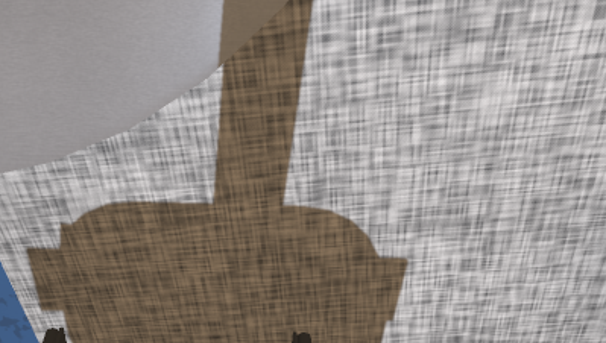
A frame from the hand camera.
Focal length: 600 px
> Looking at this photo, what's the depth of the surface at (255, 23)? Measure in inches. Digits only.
5.0
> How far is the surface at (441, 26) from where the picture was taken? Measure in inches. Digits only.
6.1
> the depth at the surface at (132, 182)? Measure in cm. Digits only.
17.3
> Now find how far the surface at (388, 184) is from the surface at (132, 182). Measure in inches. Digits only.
3.0
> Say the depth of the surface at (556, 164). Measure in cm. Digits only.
18.0
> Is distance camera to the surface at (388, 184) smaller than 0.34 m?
yes
